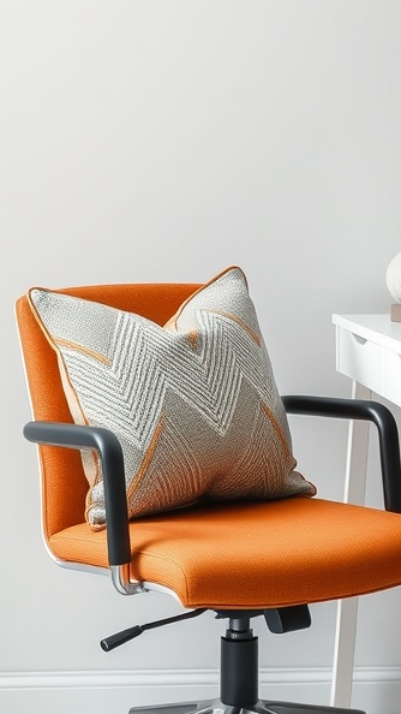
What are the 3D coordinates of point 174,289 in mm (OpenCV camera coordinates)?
(-49, -128, 2254)

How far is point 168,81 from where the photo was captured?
241 cm

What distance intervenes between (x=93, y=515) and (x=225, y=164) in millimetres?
842

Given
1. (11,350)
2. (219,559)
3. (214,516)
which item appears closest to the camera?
(219,559)

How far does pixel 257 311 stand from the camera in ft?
8.06

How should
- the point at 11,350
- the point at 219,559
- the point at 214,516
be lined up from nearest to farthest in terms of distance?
the point at 219,559
the point at 214,516
the point at 11,350

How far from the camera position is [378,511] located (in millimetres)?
2007

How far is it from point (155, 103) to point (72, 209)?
0.27 metres

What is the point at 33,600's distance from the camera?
8.07 feet

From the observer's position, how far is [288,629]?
174 cm

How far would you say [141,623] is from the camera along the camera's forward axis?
2.47m

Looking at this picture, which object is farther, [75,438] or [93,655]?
[93,655]

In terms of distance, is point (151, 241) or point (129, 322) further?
point (151, 241)

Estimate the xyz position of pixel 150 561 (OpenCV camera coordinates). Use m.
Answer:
(-0.07, 0.30, 1.75)

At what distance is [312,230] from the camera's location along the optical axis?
2.45 m

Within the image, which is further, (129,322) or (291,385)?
(291,385)

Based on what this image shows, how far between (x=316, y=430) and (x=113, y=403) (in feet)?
2.21

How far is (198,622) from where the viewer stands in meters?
2.48

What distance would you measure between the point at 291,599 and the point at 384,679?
0.92 metres

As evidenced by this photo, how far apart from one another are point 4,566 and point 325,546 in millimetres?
930

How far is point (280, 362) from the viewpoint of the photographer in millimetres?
2473

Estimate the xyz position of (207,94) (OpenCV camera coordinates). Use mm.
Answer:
(14, -531, 2420)

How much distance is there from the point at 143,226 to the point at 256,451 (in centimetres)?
63
